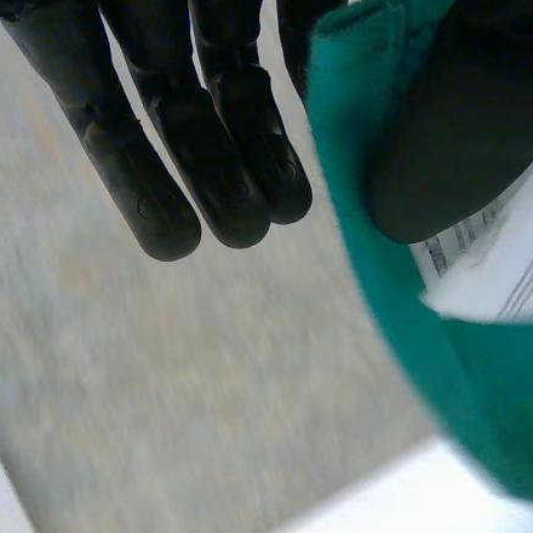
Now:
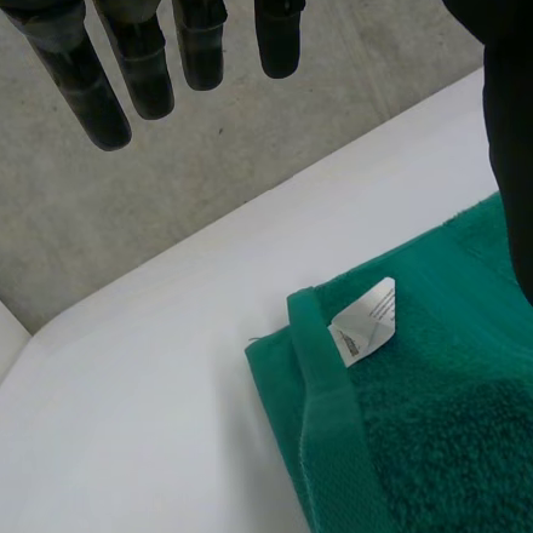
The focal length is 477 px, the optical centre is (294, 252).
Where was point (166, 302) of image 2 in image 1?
out of view
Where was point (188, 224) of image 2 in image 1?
[276, 524]
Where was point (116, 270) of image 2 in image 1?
out of view
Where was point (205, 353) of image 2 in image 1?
out of view
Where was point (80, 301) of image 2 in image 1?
out of view
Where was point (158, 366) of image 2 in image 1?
out of view
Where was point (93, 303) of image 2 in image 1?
out of view
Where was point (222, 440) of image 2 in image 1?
out of view
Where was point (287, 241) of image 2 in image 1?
out of view
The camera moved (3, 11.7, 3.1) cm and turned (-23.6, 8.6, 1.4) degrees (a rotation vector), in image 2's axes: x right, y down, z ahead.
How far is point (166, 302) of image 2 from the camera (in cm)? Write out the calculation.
Match in image 1: out of view, so can't triangulate
Depth by eye ≈ 47.4 cm
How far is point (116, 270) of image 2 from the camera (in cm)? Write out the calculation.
Match in image 1: out of view, so can't triangulate
Depth by eye ≈ 64.3 cm
